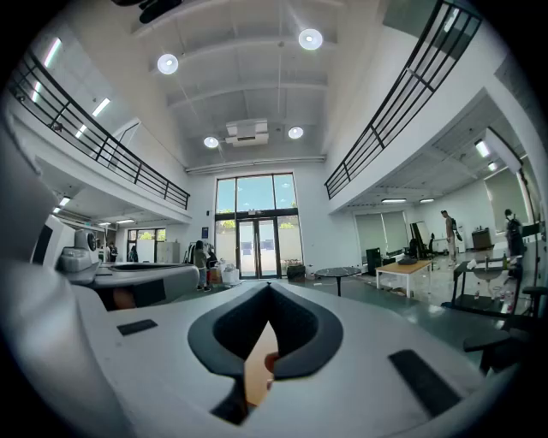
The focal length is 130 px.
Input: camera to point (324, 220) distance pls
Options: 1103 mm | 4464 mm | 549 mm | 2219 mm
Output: 4464 mm
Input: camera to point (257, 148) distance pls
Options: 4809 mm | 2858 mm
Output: 4809 mm
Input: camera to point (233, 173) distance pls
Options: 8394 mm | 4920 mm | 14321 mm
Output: 4920 mm
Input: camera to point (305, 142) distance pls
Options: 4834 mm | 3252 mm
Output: 4834 mm
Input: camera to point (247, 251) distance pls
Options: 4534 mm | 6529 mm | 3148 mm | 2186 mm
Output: 4534 mm
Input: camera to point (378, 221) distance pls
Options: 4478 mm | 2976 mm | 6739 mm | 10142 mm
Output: 4478 mm
